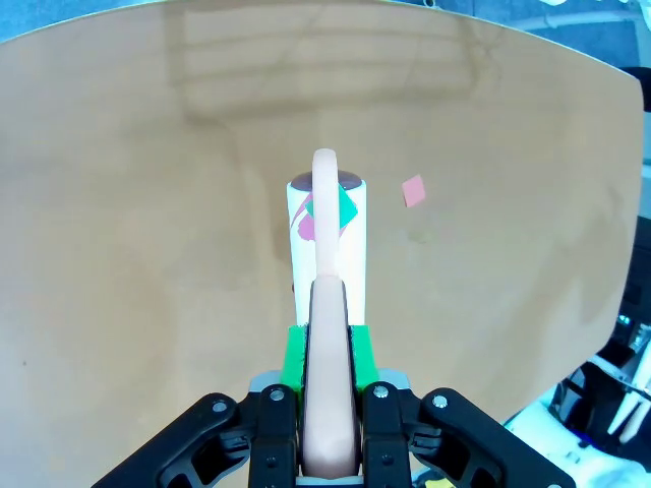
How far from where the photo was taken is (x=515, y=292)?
43.4 centimetres

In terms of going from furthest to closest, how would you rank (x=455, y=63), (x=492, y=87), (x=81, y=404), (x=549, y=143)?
(x=549, y=143) > (x=492, y=87) > (x=455, y=63) > (x=81, y=404)

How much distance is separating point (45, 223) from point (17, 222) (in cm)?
2.5

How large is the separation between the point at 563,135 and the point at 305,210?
410mm

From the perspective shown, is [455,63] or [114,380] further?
[455,63]

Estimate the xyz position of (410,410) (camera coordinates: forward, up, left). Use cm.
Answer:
(11.3, -5.4, -2.8)

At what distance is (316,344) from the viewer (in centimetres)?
13.8

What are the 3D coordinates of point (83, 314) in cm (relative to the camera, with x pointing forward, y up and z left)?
(24.3, -5.1, 18.8)

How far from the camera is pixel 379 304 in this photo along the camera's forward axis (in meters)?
0.348

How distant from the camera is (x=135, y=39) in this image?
0.672 feet

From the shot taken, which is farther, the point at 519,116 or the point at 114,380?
the point at 519,116

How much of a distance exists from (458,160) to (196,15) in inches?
10.46

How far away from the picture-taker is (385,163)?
30.8 centimetres

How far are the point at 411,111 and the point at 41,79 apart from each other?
30.0 centimetres

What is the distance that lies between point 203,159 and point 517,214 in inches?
13.63

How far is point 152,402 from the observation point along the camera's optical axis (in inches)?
11.18

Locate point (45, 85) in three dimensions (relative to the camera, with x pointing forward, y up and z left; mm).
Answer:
(187, 115, 196)

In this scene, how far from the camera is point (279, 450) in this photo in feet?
0.306

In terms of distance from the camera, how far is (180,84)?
228mm

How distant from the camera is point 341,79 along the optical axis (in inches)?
10.73

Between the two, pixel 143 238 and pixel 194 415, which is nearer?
pixel 194 415

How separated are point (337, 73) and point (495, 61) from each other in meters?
0.188

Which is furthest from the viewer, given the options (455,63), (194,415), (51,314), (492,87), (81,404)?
(492,87)
